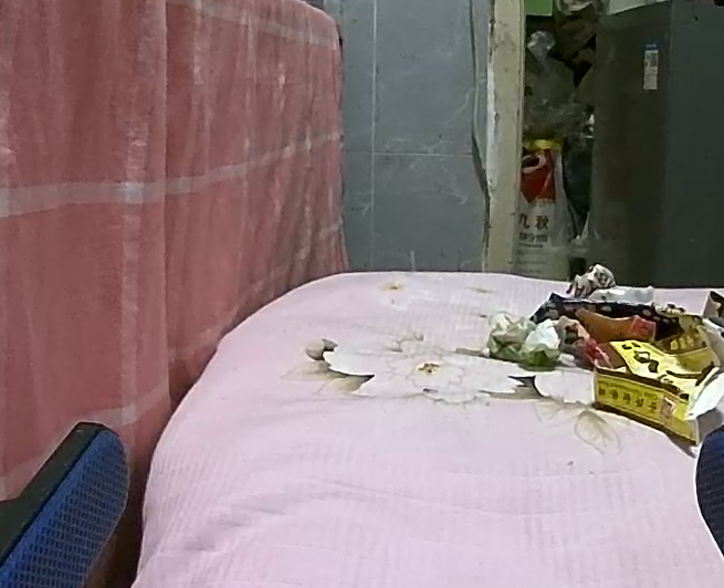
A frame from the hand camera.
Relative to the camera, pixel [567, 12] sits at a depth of 72.0 in.
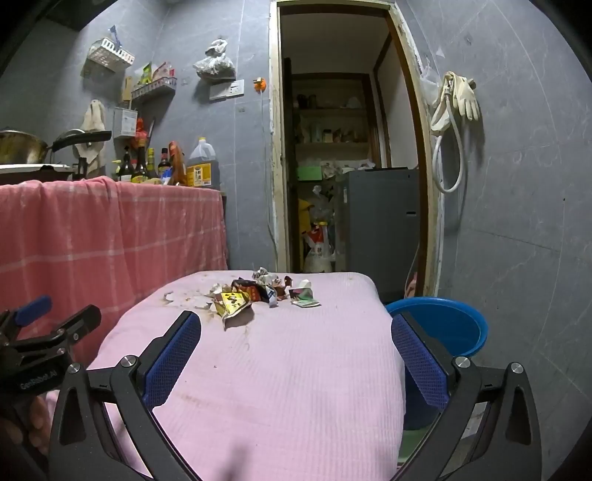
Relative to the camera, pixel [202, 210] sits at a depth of 27.8 in.
